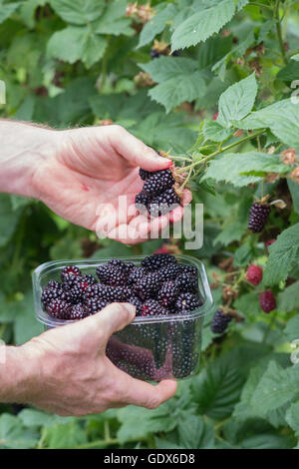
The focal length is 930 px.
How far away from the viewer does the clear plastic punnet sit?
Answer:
91.7 cm
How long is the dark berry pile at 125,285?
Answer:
15.7 cm
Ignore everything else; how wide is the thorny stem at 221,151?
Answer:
0.4 cm
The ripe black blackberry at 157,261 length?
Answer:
3.6 cm
